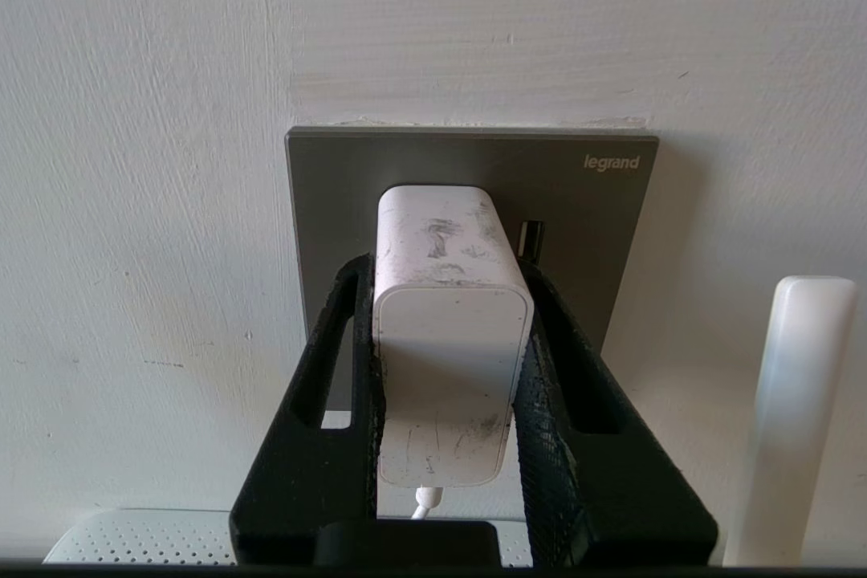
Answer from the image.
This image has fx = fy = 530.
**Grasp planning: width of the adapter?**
0.029m

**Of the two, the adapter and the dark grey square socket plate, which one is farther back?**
the dark grey square socket plate

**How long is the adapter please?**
0.071m

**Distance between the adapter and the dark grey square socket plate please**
0.049m

